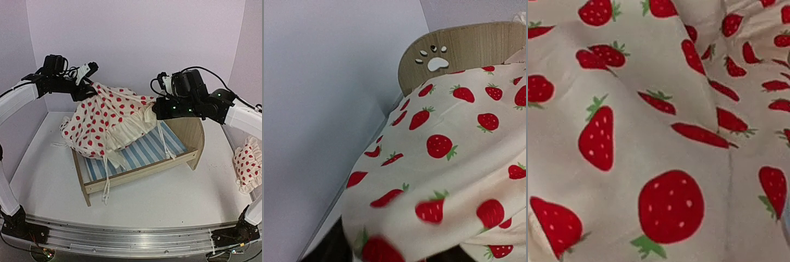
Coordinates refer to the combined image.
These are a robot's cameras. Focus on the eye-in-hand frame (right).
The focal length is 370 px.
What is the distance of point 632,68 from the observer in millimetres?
209

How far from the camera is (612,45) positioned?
213 mm

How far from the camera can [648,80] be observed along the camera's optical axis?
0.208 metres

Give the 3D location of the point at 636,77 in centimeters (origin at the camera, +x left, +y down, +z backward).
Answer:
(1.3, -3.0, -20.7)

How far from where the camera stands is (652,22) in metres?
0.215

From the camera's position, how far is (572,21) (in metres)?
0.212

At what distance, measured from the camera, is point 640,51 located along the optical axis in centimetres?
21.3

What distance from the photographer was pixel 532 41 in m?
0.193

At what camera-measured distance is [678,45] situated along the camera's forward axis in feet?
0.703

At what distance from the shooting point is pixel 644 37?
0.214 metres
